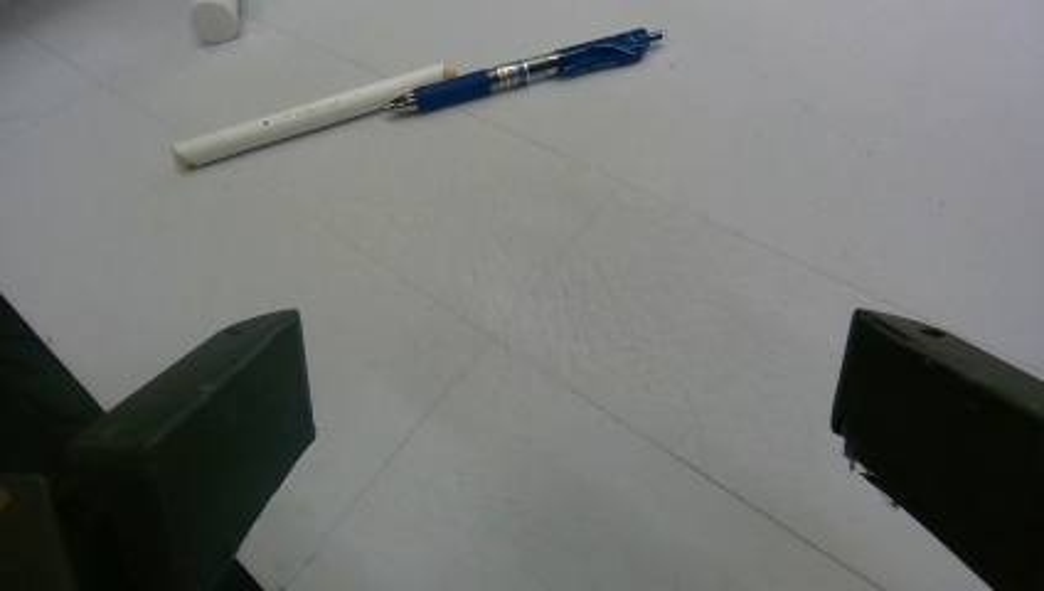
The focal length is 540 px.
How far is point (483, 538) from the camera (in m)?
0.165
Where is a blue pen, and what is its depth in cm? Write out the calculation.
Pixel: (619, 50)
Endpoints: (390, 110), (662, 39)
Size in pixels = √((662 - 390)² + (110 - 39)²) = 281 px
Real size ≈ 14.8 cm
Distance = focal length · real size / size in pixels = 540 · 14.8 / 281 = 28.4 cm
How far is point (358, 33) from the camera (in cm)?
31.6
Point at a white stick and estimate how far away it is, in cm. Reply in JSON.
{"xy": [360, 102], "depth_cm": 27.6}
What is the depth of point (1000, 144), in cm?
22.4
